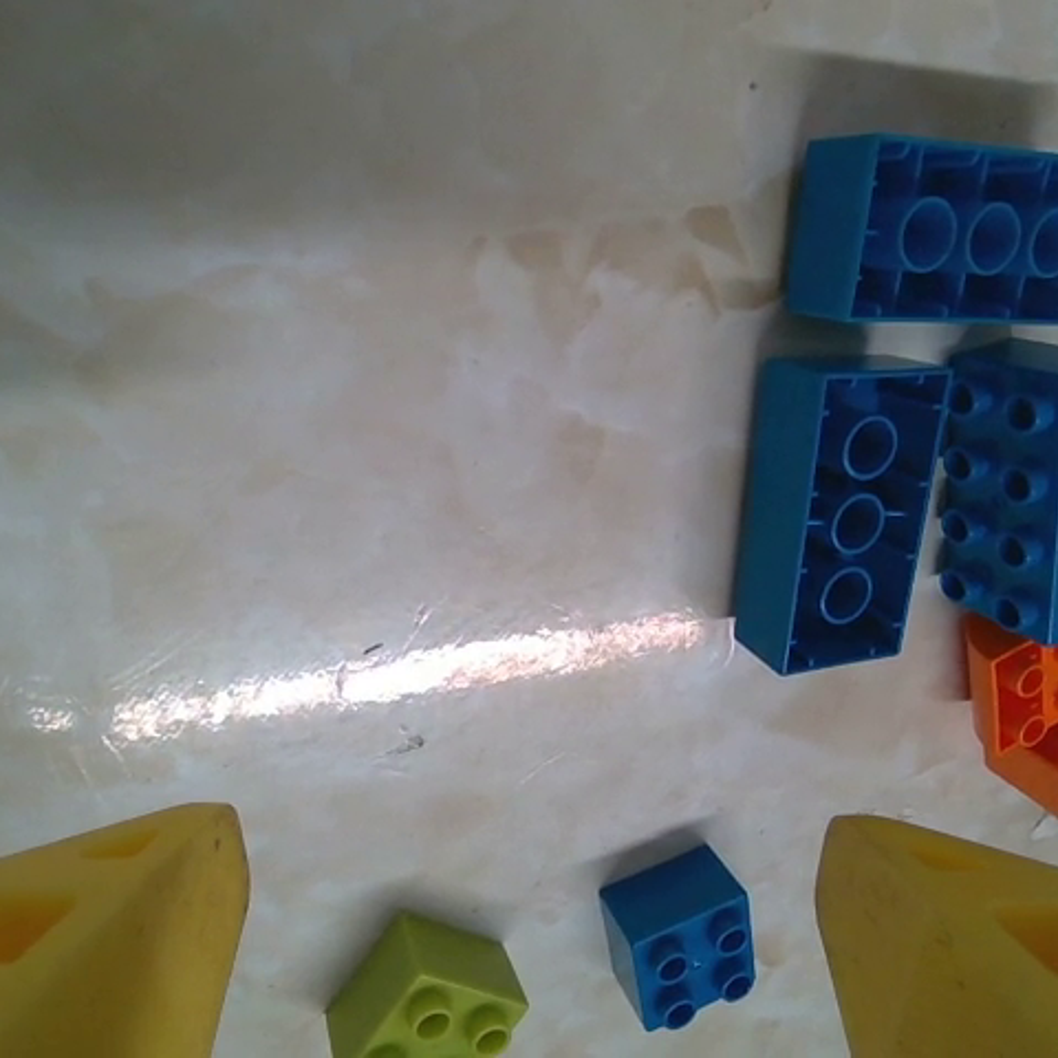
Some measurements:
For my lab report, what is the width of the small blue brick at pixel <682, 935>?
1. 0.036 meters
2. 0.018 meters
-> 1. 0.036 meters
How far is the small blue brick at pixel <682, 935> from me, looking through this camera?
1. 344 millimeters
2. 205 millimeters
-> 2. 205 millimeters
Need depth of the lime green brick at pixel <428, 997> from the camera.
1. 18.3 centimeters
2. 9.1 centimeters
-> 1. 18.3 centimeters
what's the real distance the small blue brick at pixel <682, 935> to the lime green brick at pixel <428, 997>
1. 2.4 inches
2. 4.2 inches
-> 1. 2.4 inches
